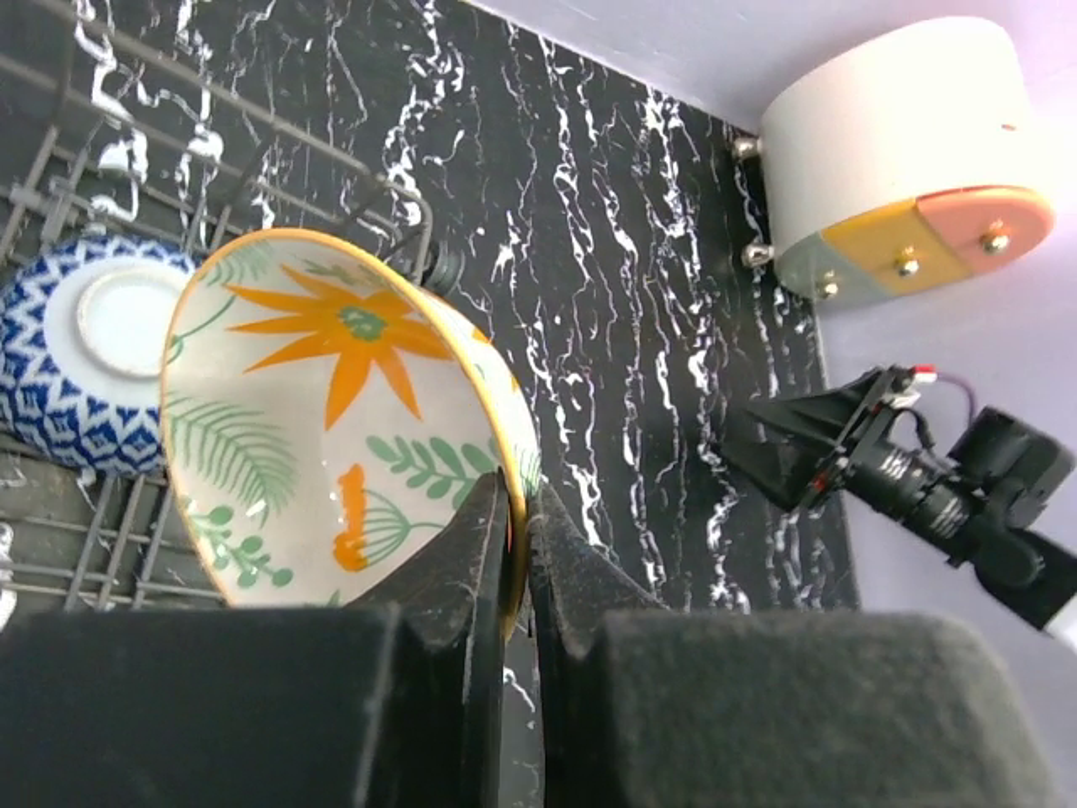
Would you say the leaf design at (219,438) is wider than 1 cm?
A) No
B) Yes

B) Yes

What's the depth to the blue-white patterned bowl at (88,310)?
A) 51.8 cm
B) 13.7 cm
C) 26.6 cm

C) 26.6 cm

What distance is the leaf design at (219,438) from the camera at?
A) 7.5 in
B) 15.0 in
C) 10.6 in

A) 7.5 in

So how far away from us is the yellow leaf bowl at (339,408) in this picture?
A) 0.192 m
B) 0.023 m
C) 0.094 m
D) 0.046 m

A) 0.192 m

